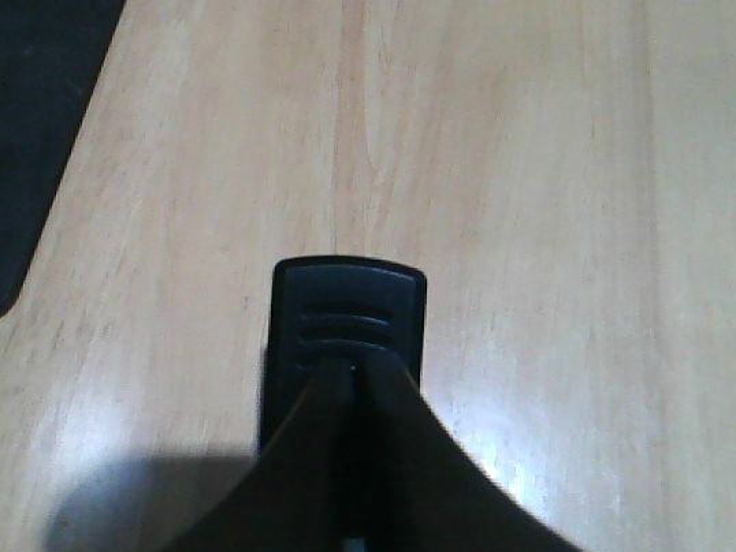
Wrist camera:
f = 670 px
Query: What's the range from the camera to the surface at (640, 144)? Report lengths in millimeters. Leave out the unit.
Result: 252
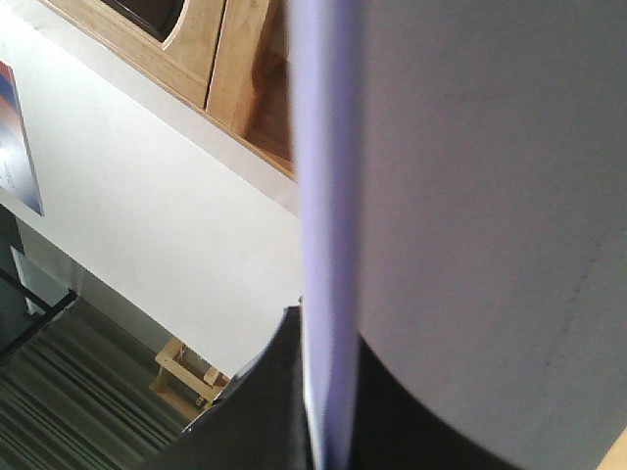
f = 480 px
Query: What's the range from the camera to the surface at (287, 332)? Report lengths in millimeters. Leave out the unit.
Result: 99
